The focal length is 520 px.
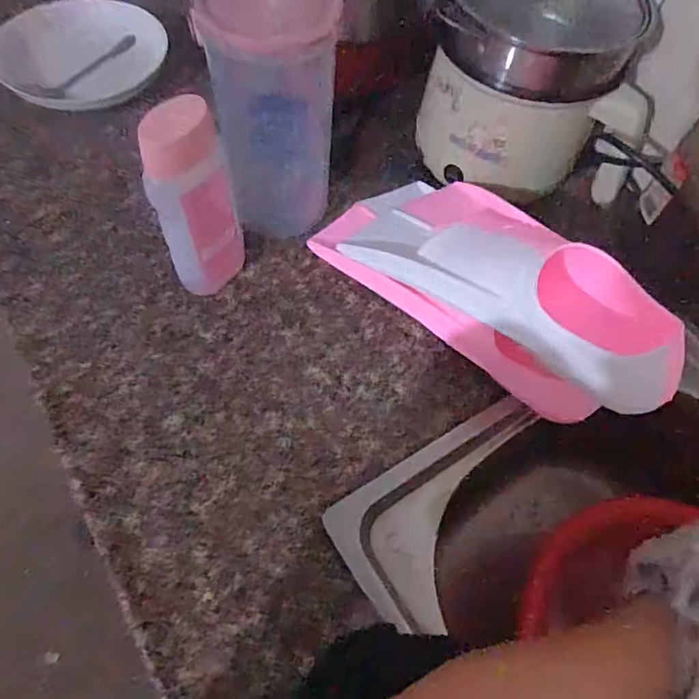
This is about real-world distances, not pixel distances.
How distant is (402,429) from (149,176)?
10.05 inches

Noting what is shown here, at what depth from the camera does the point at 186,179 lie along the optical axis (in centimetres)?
34.5

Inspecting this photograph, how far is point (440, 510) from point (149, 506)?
0.21 metres

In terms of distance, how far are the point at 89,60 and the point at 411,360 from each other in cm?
49.8

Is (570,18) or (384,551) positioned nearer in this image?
(384,551)

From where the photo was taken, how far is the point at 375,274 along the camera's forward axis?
44.8 cm

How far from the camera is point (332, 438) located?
39.8cm

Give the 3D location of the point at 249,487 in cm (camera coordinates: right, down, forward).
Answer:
(-7.3, 10.1, 37.6)

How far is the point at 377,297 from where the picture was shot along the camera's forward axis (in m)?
0.46

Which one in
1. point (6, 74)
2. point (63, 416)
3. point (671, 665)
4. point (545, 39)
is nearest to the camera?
point (671, 665)

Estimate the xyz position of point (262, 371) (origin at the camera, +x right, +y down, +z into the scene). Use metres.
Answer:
(-0.071, 0.018, 0.422)

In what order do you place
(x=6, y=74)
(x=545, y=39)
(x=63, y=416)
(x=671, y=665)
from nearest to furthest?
(x=671, y=665) < (x=63, y=416) < (x=545, y=39) < (x=6, y=74)

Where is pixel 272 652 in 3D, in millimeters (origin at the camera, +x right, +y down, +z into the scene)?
(-49, 192, 326)

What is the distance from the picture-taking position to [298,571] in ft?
1.15

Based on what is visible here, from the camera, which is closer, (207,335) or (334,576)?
(334,576)

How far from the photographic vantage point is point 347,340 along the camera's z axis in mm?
443

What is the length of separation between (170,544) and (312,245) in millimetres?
278

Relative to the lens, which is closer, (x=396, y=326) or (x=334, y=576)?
(x=334, y=576)

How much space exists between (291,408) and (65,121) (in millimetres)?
397

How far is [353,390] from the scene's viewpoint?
41.8 centimetres

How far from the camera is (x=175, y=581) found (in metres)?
0.34

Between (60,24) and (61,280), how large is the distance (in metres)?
0.33

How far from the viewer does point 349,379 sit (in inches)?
16.68
